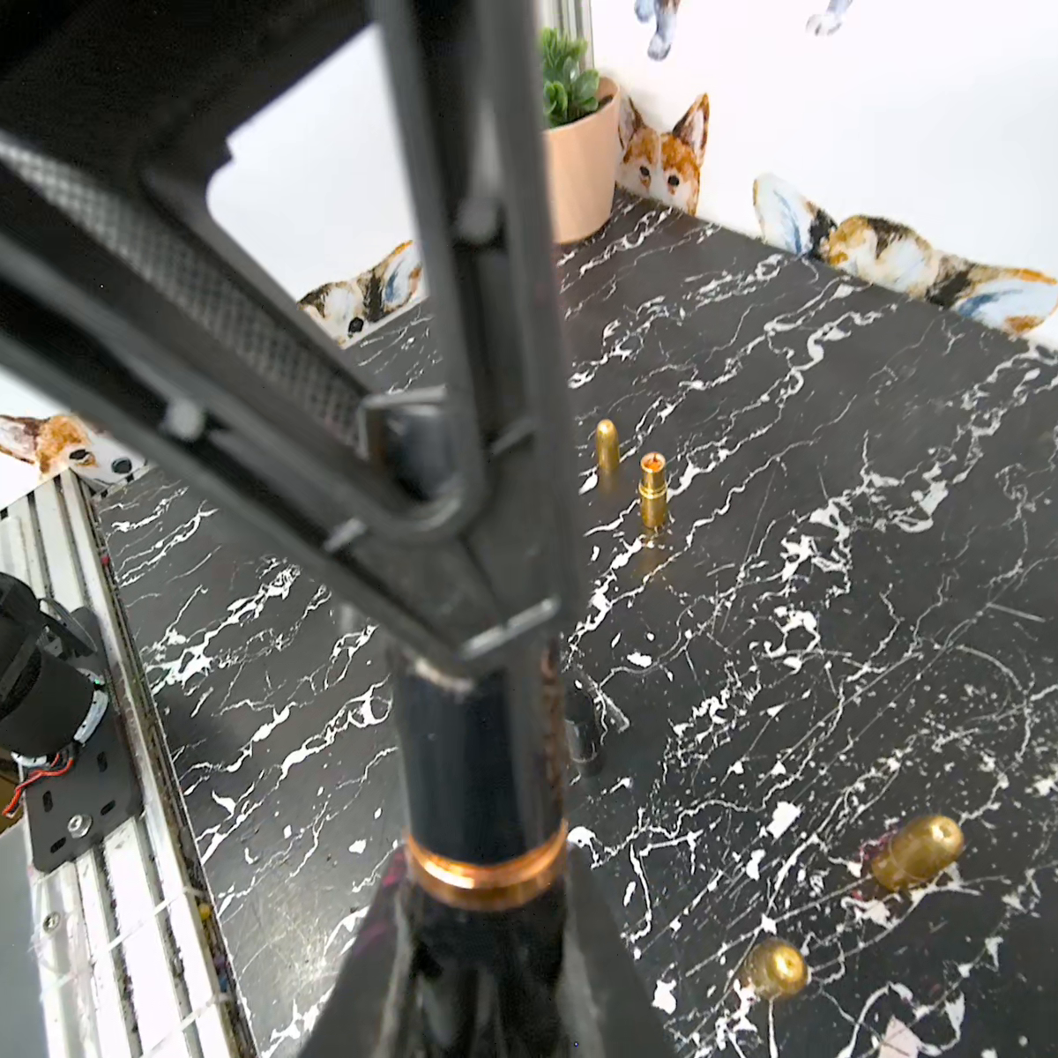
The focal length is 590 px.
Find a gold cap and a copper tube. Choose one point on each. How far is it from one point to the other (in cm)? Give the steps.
Gold cap: pixel (924, 846), depth ~ 24.7 cm
Copper tube: pixel (654, 487), depth ~ 41.4 cm
Offset in the image plane ~ 16.7 cm
Depth offset = 41.4 - 24.7 = 16.7 cm
Straight-line distance = sqrt(offset in the image plane**2 + depth offset**2) = sqrt(16.7**2 + 16.7**2) = 23.6 cm
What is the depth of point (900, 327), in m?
0.502
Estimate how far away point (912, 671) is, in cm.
34.8
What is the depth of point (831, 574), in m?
0.393
